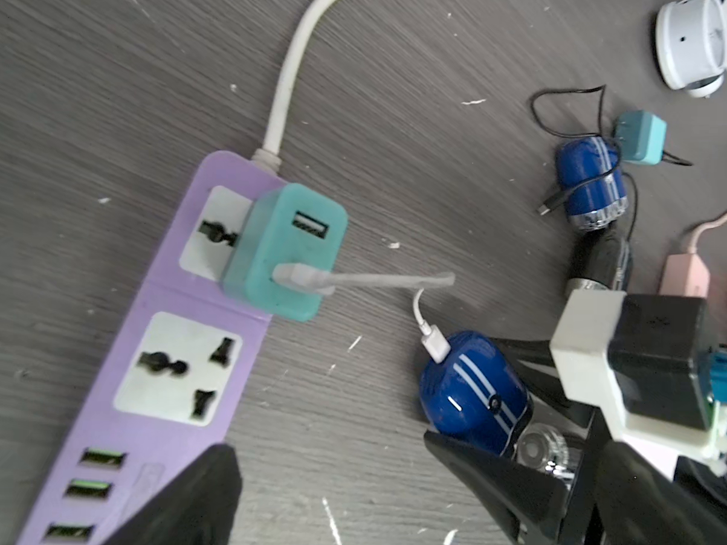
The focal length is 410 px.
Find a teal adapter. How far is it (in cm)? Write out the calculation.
Location: (297, 225)
Edges: (263, 310), (311, 190)
Size in pixels = √((311 − 263)² + (310 − 190)²) = 129 px
Real size ≈ 3.9 cm
Depth = focal length × real size / size in pixels = 410 × 3.9 / 129 = 12.4 cm
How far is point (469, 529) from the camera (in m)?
0.26
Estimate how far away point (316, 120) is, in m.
0.22
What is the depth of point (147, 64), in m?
0.17
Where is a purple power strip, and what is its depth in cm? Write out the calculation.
Location: (180, 315)
Edges: (98, 375), (223, 436)
Size in pixels = √((223 − 98)² + (436 − 375)²) = 139 px
Real size ≈ 4.8 cm
Depth = focal length × real size / size in pixels = 410 × 4.8 / 139 = 14.2 cm
